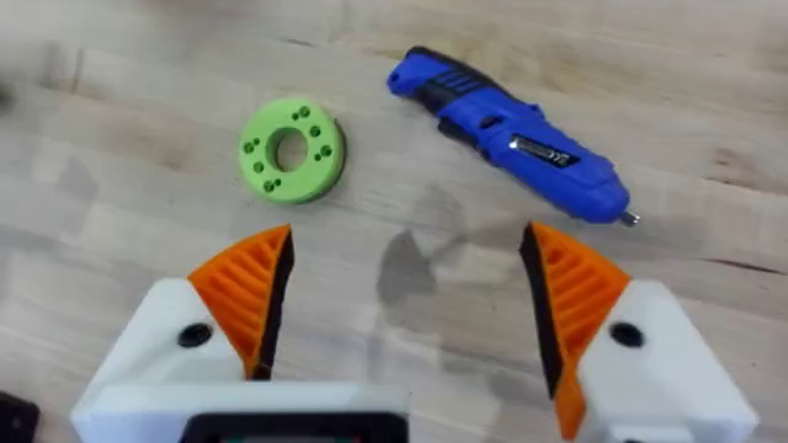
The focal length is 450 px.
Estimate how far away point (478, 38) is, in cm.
38.0
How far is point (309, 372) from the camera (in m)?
0.39
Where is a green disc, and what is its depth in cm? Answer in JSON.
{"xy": [288, 116], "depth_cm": 38.0}
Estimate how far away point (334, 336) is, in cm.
38.4
